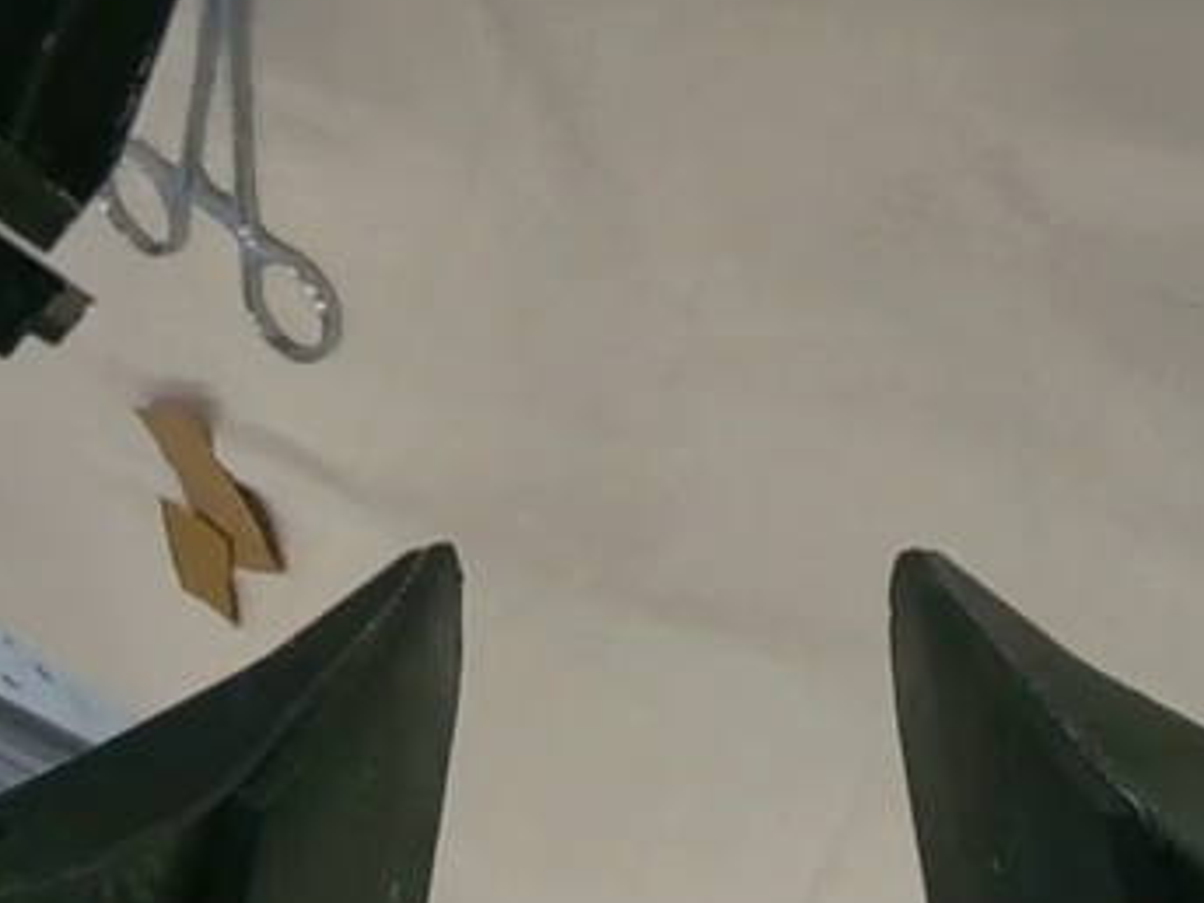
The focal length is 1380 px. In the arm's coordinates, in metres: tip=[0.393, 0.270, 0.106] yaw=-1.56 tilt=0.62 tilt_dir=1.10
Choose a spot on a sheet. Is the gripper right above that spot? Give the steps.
Sheet: at (1072, 201)
Going straight down, the gripper lands at: (988, 253)
Gap right in the picture: about 0.012 m
Gap up in the picture: about 0.012 m
Picture right, in the arm's axes = (cos(yaw), sin(yaw)) = (cos(-1.56), sin(-1.56)) = (0.011, -1.000)
Picture up, in the arm's axes = (-sin(yaw), cos(yaw)) = (1.000, 0.011)
Move = gap right * picture right + gap up * picture up = 0.012 * (0.011, -1.000) + 0.012 * (1.000, 0.011) = (0.012, -0.012) m
Target = tip + move = (0.393, 0.270) + (0.012, -0.012) = (0.405, 0.258) m
Distance to move = sqrt(0.012^2 + (-0.012)^2) = 0.017 m
Lined up (within 0.02 m)? 0.017 < 0.02, so yes
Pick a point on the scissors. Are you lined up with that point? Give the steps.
Scissors: at (187, 190)
Going straight down, the gripper lands at: (988, 253)
Gap right in the picture: about -0.191 m
Gap up in the picture: about -0.037 m (measured in the arm's xy plane; from this camera angle, the point appears above the landing spot)
Picture right, in the arm's axes = (cos(yaw), sin(yaw)) = (cos(-1.56), sin(-1.56)) = (0.011, -1.000)
Picture up, in the arm's axes = (-sin(yaw), cos(yaw)) = (1.000, 0.011)
Move = gap right * picture right + gap up * picture up = -0.191 * (0.011, -1.000) + (-0.037) * (1.000, 0.011) = (-0.039, 0.191) m
Target = tip + move = (0.393, 0.270) + (-0.039, 0.191) = (0.354, 0.461) m
Distance to move = sqrt((-0.039)^2 + 0.191^2) = 0.195 m
Lined up (within 0.02 m)? 0.195 >= 0.02, so no
